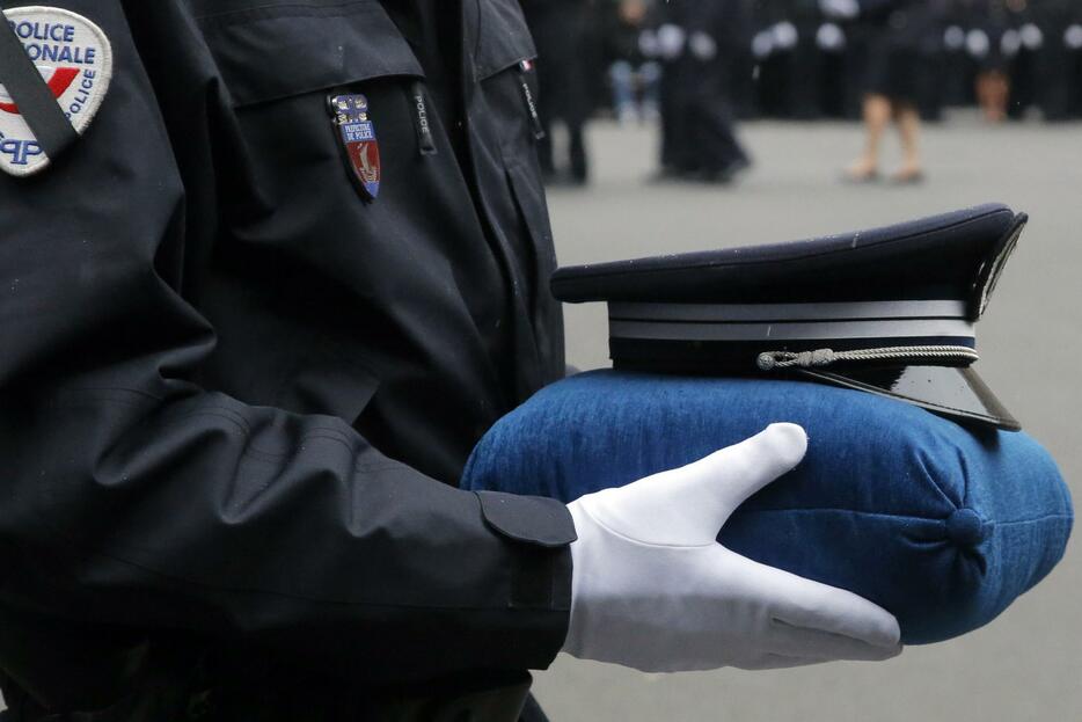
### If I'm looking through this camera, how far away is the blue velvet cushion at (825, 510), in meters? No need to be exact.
1.42 meters

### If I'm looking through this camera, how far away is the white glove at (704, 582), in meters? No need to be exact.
1.42 meters

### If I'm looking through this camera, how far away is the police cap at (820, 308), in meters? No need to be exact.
1.49 meters

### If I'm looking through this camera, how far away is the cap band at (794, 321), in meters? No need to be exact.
1.49 meters

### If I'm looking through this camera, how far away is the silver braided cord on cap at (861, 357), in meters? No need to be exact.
1.48 meters

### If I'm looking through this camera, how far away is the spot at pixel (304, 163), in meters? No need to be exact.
1.46 meters

